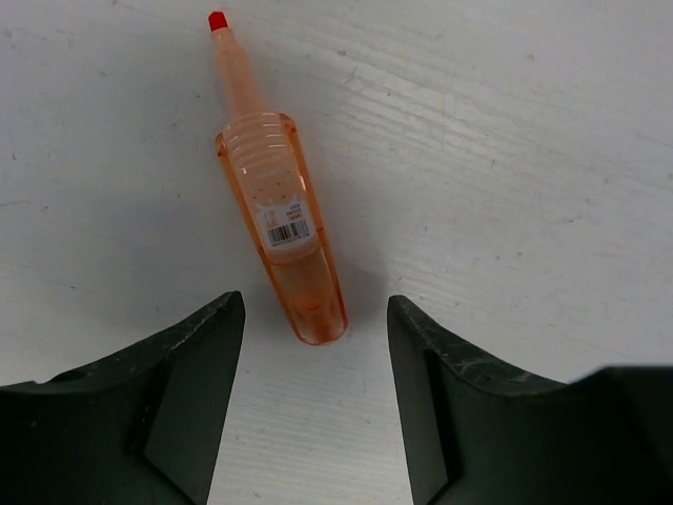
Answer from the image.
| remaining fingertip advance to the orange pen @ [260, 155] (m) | 0.025 |
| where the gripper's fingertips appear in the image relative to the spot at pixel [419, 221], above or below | below |
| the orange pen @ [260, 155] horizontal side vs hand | left |
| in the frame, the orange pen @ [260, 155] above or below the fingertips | above |
